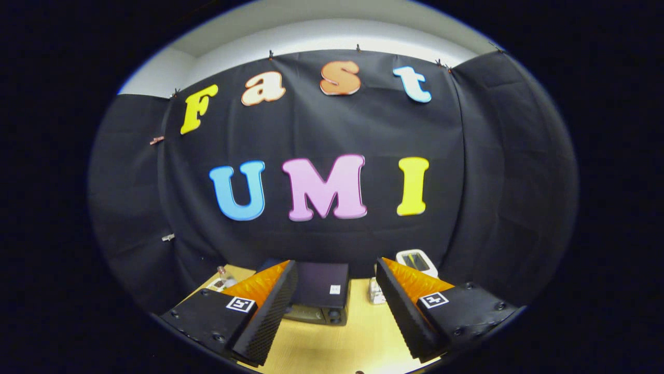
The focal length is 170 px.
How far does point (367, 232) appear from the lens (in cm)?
75.4

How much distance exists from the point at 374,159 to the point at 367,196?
185 millimetres

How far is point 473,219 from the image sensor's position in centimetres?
68.3

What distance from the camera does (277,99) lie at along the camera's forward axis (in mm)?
646

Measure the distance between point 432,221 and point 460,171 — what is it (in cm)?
33.2

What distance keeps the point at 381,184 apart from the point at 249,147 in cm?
63.6

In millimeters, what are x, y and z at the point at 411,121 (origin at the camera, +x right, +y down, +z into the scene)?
(341, -354, 648)

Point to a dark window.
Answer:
(416,261)

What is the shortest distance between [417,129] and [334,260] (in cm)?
83.6

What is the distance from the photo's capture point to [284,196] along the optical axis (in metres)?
0.730

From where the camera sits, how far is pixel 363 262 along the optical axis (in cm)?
78.4

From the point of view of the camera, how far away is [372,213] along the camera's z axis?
2.413 feet

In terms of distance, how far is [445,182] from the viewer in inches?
27.47

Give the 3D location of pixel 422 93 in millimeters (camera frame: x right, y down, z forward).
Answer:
(423, -545, 606)

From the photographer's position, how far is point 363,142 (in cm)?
67.7

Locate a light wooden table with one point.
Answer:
(332,345)
